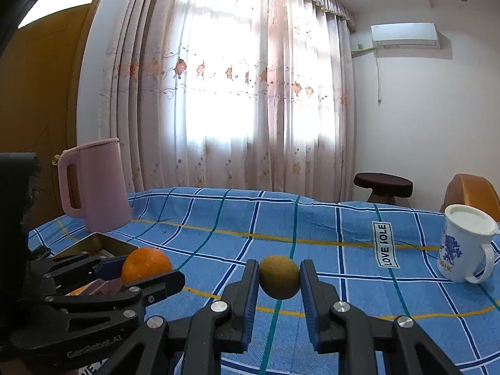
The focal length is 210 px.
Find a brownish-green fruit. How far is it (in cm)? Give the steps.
Position in the image: (279, 276)
Edges: (279, 255), (280, 300)
Apparent size = √((280 − 279)² + (300 − 255)²) = 45 px
Real size ≈ 2.8 cm
Distance from the camera = focal length × real size ÷ apparent size = 210 × 2.8 ÷ 45 = 13.1 cm
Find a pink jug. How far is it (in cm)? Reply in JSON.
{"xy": [95, 187], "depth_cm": 35.6}
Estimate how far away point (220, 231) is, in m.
0.394
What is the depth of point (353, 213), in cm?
36.3
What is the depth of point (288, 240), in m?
0.364
